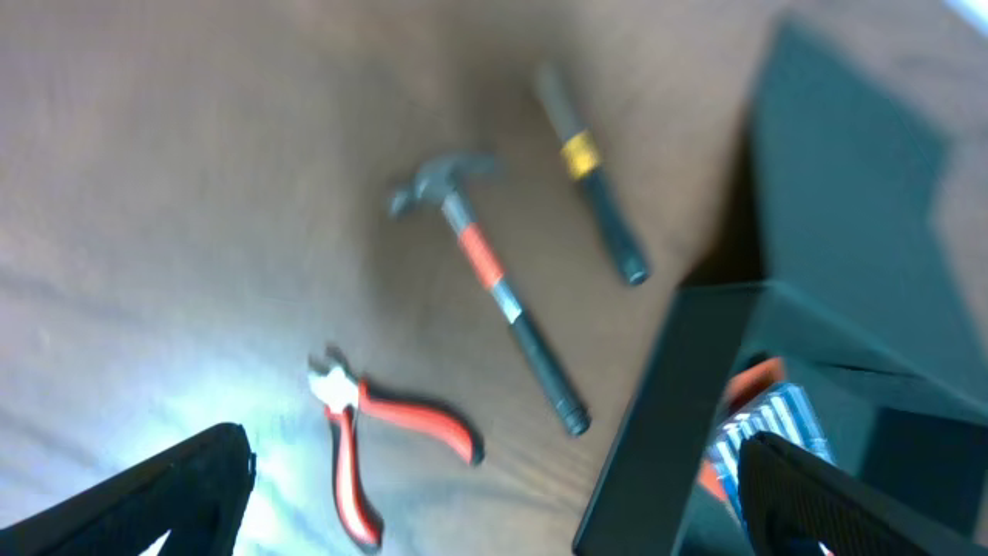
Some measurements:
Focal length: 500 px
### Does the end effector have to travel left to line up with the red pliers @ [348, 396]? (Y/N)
Y

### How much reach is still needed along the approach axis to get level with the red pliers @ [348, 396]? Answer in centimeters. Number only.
14.5

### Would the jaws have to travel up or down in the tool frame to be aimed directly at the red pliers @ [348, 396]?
down

